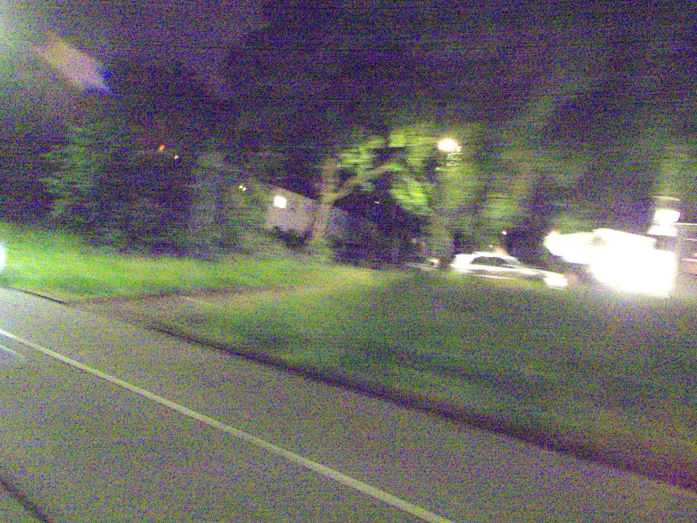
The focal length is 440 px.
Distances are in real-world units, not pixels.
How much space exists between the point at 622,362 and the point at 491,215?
31.1 feet

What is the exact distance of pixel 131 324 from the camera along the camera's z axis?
24.8ft

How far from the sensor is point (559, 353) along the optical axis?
5495 millimetres

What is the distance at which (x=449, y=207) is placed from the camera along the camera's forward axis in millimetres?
15232

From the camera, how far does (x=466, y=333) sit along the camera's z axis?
21.8 feet

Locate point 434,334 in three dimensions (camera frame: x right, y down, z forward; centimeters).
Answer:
(135, 110, 678)

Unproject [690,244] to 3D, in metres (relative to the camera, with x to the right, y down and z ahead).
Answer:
(12.63, -0.59, 15.99)

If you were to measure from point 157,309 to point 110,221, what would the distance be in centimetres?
926

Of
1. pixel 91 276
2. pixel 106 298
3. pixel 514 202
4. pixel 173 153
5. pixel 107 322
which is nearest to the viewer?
pixel 107 322

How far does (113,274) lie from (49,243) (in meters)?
6.72

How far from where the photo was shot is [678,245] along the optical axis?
16187 millimetres

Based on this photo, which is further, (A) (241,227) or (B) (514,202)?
(A) (241,227)

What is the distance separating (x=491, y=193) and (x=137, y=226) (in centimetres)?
1163

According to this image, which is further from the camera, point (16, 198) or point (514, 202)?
point (16, 198)

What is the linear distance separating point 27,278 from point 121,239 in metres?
5.32

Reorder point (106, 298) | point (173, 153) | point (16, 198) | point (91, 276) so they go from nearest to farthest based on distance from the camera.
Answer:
point (106, 298) < point (91, 276) < point (173, 153) < point (16, 198)

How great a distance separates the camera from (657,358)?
528cm

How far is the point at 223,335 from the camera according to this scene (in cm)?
665

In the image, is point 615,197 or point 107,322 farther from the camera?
point 615,197

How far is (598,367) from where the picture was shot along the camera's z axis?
520 cm

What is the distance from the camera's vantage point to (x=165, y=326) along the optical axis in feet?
23.6

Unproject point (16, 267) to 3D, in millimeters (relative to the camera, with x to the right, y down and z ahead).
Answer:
(-8186, 157, 10959)

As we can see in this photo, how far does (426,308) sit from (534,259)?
2681 centimetres
